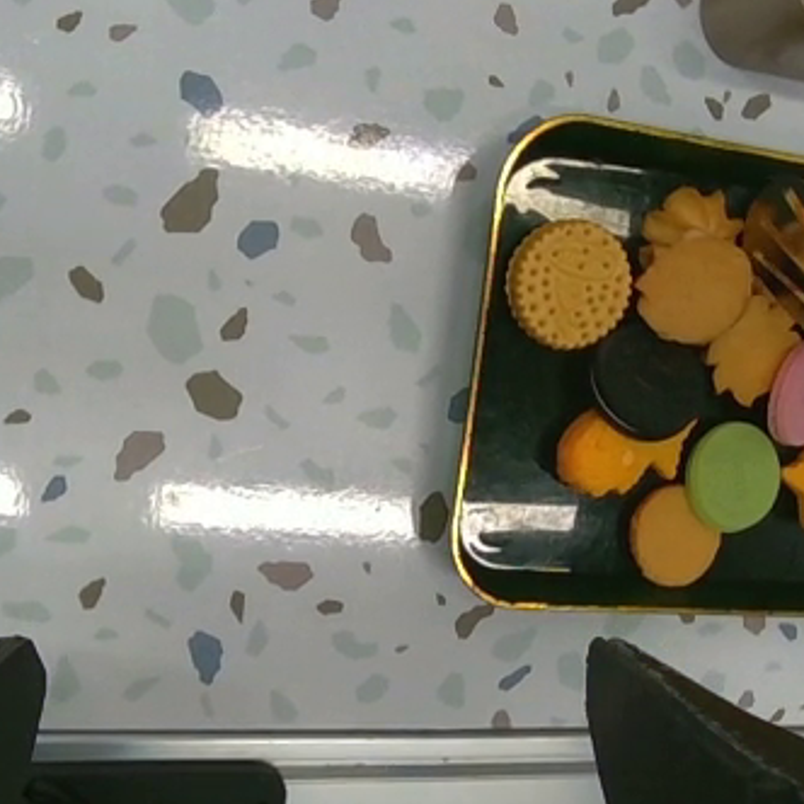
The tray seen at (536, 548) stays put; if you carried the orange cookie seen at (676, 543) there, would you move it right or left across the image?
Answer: Left
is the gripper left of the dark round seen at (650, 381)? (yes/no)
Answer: Yes
